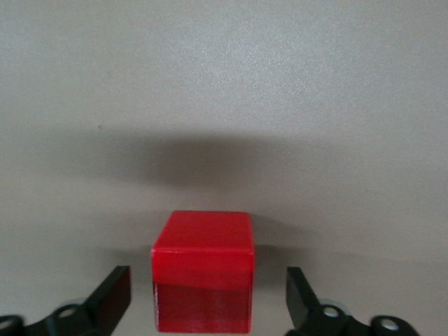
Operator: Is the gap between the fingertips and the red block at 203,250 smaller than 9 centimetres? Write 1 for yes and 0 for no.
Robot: 1
